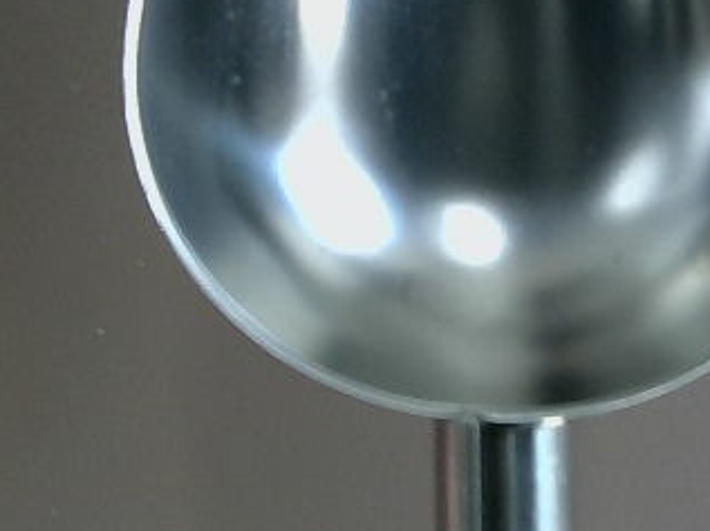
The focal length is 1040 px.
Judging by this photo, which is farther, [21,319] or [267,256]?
[21,319]

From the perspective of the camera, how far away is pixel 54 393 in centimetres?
26.1

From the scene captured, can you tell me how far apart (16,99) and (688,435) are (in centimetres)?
18.3

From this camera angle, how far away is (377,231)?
0.15m

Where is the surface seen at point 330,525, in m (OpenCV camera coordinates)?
(-0.006, 0.065, 0.262)

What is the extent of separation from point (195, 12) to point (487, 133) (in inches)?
1.79

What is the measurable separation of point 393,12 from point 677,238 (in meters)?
0.05

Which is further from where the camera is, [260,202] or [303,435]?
[303,435]

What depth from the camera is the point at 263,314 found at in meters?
0.14

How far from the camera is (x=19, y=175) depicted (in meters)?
0.25

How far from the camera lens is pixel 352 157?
0.483ft

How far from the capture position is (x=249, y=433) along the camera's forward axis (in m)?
0.26

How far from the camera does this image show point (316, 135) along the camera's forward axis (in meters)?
0.15

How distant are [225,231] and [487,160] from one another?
0.126 ft

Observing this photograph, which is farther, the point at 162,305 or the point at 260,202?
the point at 162,305

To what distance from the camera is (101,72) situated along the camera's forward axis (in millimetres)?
249

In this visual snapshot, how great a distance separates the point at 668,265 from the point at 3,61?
17.2 cm

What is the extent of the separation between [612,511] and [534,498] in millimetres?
154

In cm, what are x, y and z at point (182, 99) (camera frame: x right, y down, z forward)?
(-2.4, -2.4, 14.8)

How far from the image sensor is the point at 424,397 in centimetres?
13.3

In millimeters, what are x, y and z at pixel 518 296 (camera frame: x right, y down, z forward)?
(23, 4, 144)
